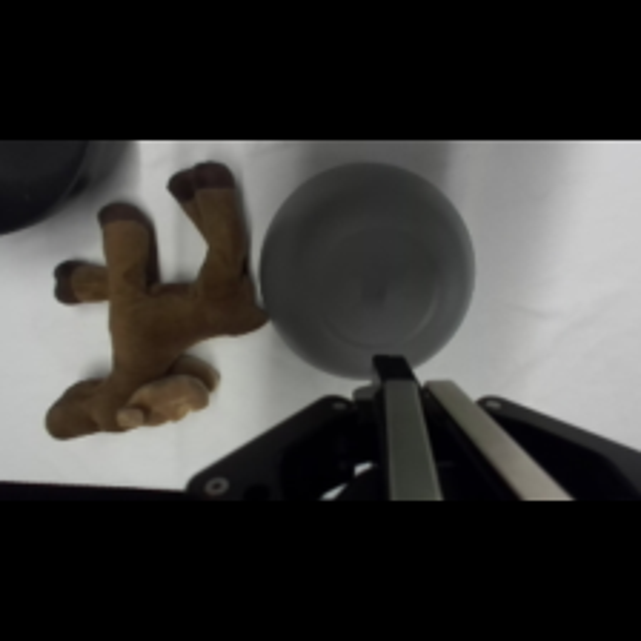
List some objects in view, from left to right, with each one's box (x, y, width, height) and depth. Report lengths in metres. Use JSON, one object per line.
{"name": "black bowl", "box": [0, 140, 120, 95], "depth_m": 0.260}
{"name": "brown plush toy", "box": [46, 163, 220, 278], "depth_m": 0.259}
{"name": "gray bowl", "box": [260, 163, 215, 218], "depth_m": 0.228}

